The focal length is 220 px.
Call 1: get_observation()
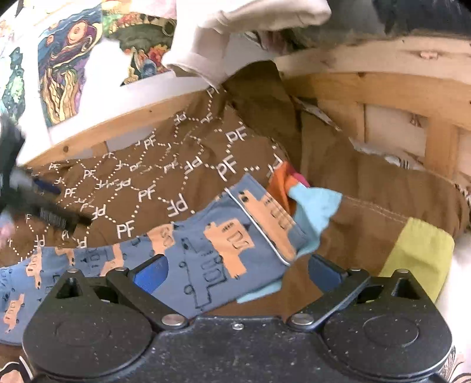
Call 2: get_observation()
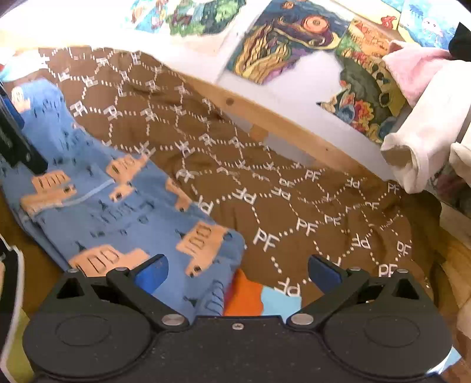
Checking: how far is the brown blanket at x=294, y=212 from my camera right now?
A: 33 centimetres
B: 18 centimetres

A: 33 centimetres

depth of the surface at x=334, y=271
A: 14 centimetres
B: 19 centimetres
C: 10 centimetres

C: 10 centimetres

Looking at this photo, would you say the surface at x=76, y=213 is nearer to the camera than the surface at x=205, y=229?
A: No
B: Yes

B: Yes

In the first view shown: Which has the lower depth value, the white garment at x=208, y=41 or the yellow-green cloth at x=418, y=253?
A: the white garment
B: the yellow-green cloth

B: the yellow-green cloth

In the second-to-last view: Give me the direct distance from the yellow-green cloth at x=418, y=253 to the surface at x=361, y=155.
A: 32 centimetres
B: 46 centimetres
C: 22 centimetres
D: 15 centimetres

D: 15 centimetres

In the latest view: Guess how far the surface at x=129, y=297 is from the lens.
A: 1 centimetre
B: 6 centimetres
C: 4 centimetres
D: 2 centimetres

B: 6 centimetres

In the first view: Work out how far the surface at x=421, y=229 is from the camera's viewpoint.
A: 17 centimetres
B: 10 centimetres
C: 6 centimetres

B: 10 centimetres

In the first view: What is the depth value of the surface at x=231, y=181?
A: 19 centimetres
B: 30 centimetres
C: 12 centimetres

B: 30 centimetres

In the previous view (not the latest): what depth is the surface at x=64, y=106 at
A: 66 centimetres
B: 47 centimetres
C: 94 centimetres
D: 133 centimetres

B: 47 centimetres

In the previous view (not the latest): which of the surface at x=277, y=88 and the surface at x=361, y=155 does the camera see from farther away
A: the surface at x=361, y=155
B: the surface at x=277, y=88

B: the surface at x=277, y=88

